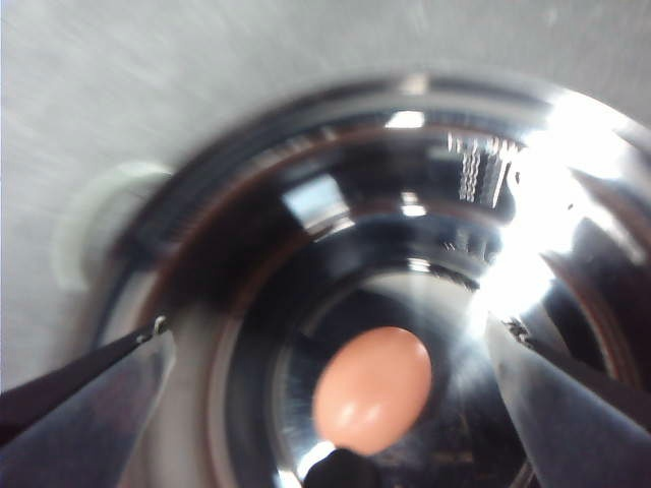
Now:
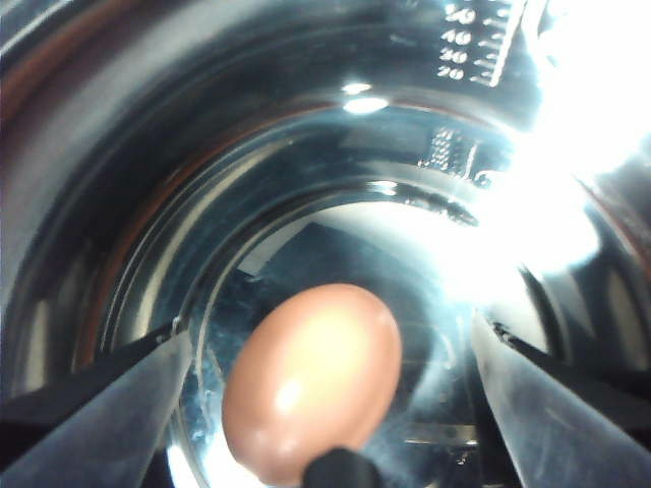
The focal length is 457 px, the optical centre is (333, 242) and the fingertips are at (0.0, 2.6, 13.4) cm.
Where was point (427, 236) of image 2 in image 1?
[450, 299]
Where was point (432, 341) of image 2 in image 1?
[452, 370]
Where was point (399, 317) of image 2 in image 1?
[429, 351]
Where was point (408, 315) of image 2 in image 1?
[435, 351]
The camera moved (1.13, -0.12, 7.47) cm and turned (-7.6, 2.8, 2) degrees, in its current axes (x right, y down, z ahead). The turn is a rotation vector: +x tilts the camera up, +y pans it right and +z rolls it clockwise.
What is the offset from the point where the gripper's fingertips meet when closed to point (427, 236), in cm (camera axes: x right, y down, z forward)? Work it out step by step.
In image 1: (450, 299)
Lens distortion: small
With the camera's turn undone = (450, 299) rotated by (7.6, -2.8, -2) degrees = (427, 234)
Shift in y = 234 - 236 = -2 px, too small to triangulate
Depth by eye ≈ 17.6 cm
Right of the camera = (x - centre x) · depth / focal length = (427 - 333) · 17.6 / 457 = 3.6 cm
Down from the camera = (y - centre y) · depth / focal length = (236 - 242) · 17.6 / 457 = -0.2 cm
From the fingertips = (right, down, depth) - fingertips = (3.6, -0.2, 17.6) - (0.0, 2.6, 13.4) = (3.6, -2.8, 4.2) cm
Is that point where the fingertips would close? no
